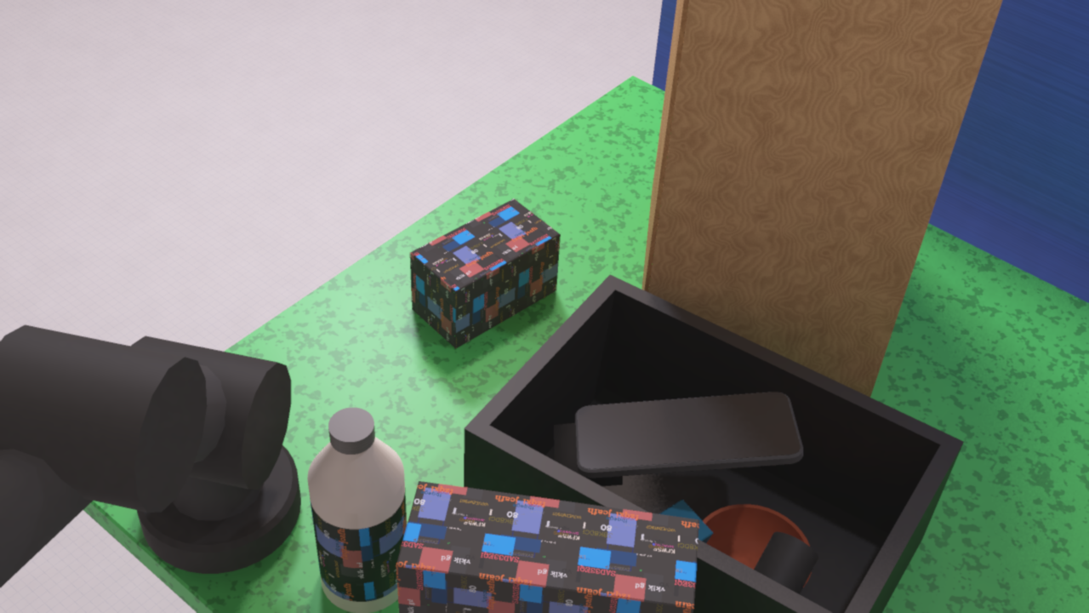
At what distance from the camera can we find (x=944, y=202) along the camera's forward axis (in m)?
1.335

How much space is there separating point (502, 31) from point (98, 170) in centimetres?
92.7

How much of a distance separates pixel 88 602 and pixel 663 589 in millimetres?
1273

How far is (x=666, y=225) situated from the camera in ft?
3.278

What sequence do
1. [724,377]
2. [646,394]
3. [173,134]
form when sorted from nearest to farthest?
[724,377]
[646,394]
[173,134]

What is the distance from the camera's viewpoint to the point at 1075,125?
1192 mm

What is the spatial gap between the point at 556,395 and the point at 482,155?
1.557 meters

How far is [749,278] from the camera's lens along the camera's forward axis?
3.369 ft

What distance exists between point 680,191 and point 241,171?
1.632 meters

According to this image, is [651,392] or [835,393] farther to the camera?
[651,392]

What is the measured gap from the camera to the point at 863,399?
3.110ft

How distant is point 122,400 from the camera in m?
0.705

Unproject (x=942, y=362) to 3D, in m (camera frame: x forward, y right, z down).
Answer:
(1.148, 0.357, 0.050)

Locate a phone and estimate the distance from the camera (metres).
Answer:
(687,435), 0.929 metres

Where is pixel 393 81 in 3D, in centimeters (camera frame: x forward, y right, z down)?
(268.4, -31.7, -47.2)

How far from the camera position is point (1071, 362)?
1155 mm

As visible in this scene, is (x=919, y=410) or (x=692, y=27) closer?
(x=692, y=27)

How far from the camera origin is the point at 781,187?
96.0cm
